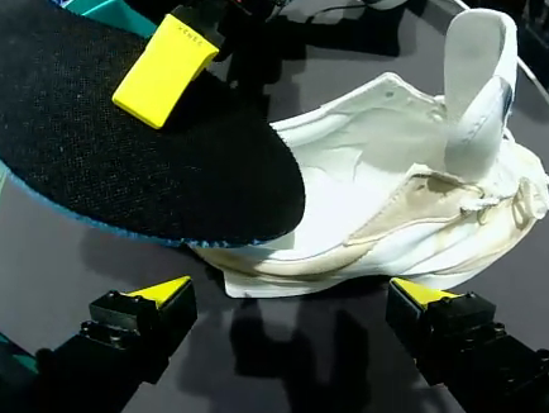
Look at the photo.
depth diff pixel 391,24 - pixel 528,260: 167 millimeters
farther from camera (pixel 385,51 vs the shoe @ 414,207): pixel 385,51
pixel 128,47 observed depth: 82 millimeters
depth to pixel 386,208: 102 millimeters
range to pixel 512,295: 153 millimeters
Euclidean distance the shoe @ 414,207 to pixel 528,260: 190 millimeters
